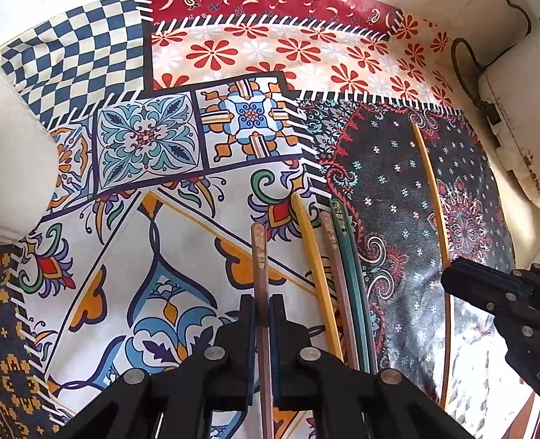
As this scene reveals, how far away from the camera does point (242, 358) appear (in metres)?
0.08

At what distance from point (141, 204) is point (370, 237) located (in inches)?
5.55

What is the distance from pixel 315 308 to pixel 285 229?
0.05 meters

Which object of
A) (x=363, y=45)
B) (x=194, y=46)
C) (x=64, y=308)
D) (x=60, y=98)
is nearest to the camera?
(x=64, y=308)

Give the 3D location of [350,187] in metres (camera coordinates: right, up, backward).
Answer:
(0.053, 0.021, -0.165)

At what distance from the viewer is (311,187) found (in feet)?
0.52

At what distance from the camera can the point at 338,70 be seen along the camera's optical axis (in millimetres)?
195

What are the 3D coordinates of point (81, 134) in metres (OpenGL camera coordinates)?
(-0.122, 0.058, -0.132)

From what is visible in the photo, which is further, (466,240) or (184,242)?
(466,240)

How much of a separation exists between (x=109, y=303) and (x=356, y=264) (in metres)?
0.14

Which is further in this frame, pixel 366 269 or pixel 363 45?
pixel 363 45

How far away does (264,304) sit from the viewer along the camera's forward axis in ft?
0.38

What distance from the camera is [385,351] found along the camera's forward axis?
5.63 inches

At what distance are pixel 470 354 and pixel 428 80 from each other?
0.982 ft

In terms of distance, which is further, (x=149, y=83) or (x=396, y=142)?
(x=396, y=142)

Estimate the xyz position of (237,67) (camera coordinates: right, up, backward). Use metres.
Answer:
(-0.023, 0.116, -0.172)

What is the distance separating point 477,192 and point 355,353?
0.21 meters

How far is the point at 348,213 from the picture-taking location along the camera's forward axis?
0.16 metres

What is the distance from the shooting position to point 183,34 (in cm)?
17.1

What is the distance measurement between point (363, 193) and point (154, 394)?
161mm

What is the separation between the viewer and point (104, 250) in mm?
120

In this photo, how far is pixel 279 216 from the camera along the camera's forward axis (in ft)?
0.49

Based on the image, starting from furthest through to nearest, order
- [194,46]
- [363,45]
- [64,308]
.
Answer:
[363,45] > [194,46] > [64,308]
